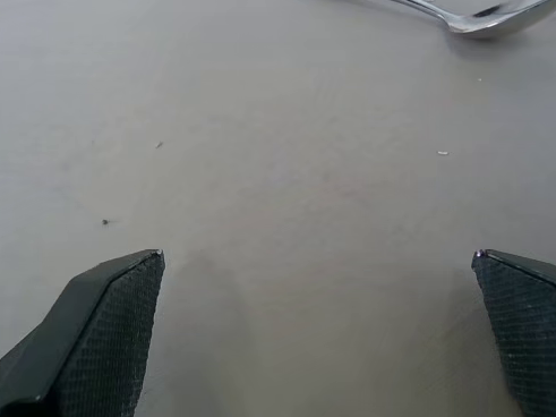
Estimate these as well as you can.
Along the optical axis, the spoon @ [495, 24] is offset behind point [256, 364] by 7.3 cm.
Of point [112, 354] and point [393, 172], the camera is farther from point [393, 172].
In the depth comparison of point [120, 322] and point [244, 311], the closer one is point [120, 322].
The segment joining the spoon @ [495, 24] and point [393, 172] has a length of 8.0 cm.
The estimated depth of point [352, 197] from the camera is 12.8 cm.
Point [109, 389] has a depth from the camera of 6.8 cm.
